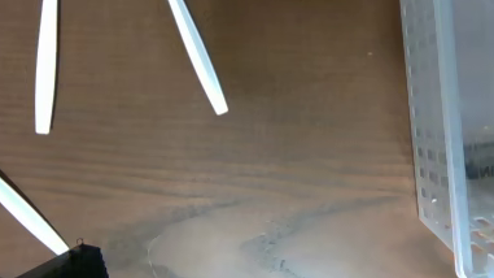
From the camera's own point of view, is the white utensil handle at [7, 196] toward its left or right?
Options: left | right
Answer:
left
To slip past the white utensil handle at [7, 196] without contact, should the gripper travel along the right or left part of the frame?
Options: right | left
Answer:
right
